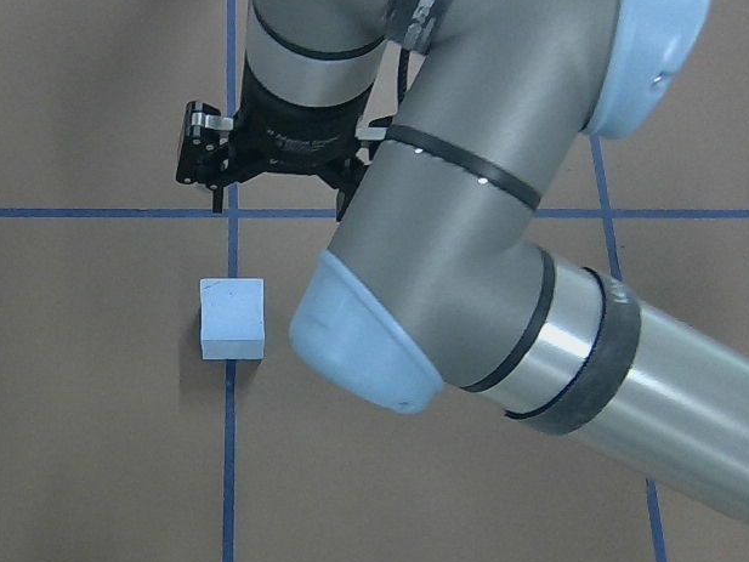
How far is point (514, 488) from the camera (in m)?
0.798
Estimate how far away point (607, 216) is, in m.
0.900
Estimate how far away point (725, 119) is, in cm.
94.4
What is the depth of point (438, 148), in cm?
35.1
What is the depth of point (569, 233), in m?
0.897
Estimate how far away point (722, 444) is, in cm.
39.2
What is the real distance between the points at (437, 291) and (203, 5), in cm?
73.8
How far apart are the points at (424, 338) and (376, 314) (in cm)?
2.3
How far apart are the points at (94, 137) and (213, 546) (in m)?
0.456
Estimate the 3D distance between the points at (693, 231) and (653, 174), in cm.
7.7
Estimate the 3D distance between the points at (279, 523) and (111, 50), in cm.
56.2
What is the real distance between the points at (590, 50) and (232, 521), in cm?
55.9
